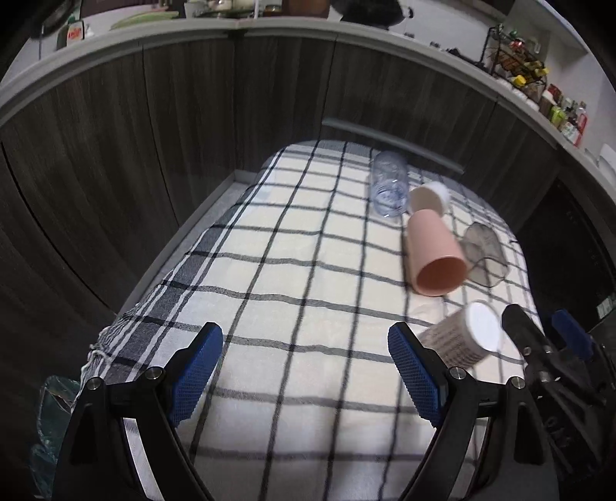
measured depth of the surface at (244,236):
0.299 m
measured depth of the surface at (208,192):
0.915 m
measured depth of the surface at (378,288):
0.277 m
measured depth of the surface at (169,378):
0.066 m
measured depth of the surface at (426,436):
0.169 m
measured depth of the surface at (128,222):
0.532 m
